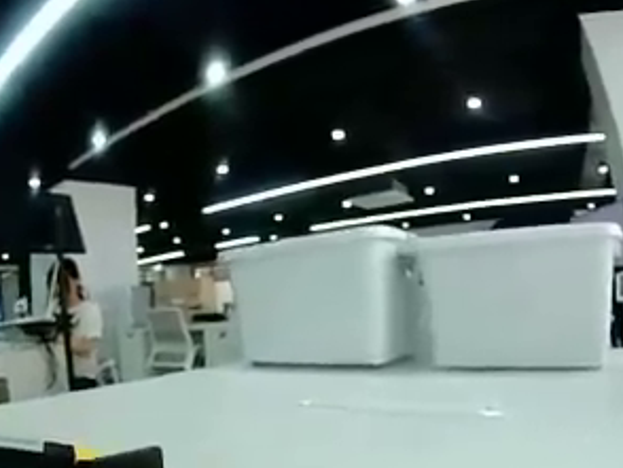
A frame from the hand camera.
Estimate the distance from the camera to the surface at column 20, row 130. Measure in m.
Answer: 3.59
I want to know how far the surface at column 357, row 155 is from the camera. Measure in m.
Answer: 5.38
How far are the surface at column 20, row 130 and the surface at column 395, row 113 from each other? Measure in m.
Answer: 3.78
Not the pixel distance, the real one: how far is the surface at column 56, row 75 from the surface at column 221, row 164? Measure in m.
Answer: 2.49
The surface at column 221, row 164 is how far from the camera? Measure in m.
Answer: 5.34
How far is the surface at column 395, row 113 from where the picture was taken? Measure in m.
Answer: 4.66
Kindly provide the distance between the surface at column 357, row 155 and the surface at column 58, row 248. Measure in m.
Answer: 4.04
